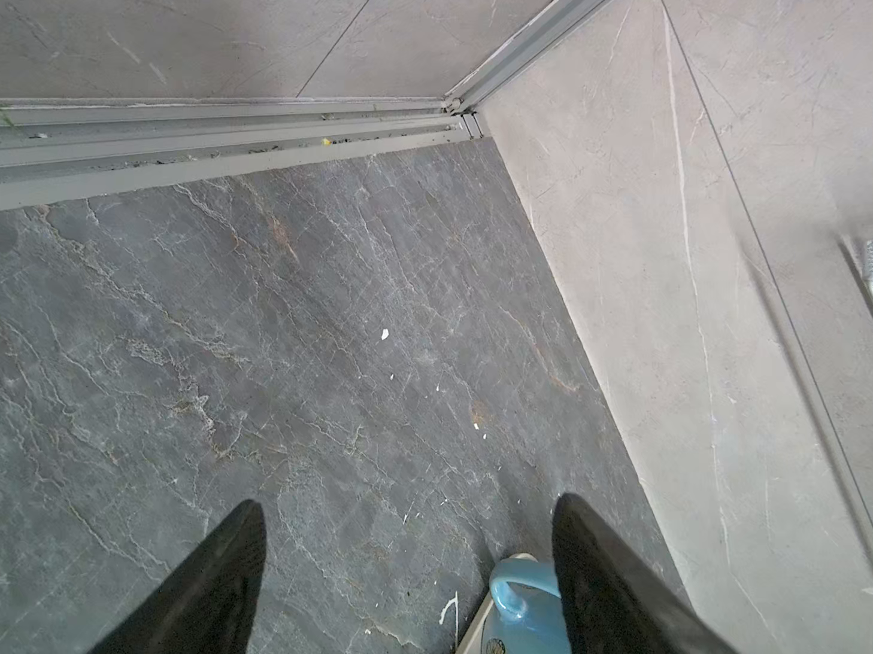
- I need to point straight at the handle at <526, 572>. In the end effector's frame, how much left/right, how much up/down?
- Right: 0.086 meters, down: 0.216 meters
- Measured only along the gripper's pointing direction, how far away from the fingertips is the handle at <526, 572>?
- Roughly 0.117 meters
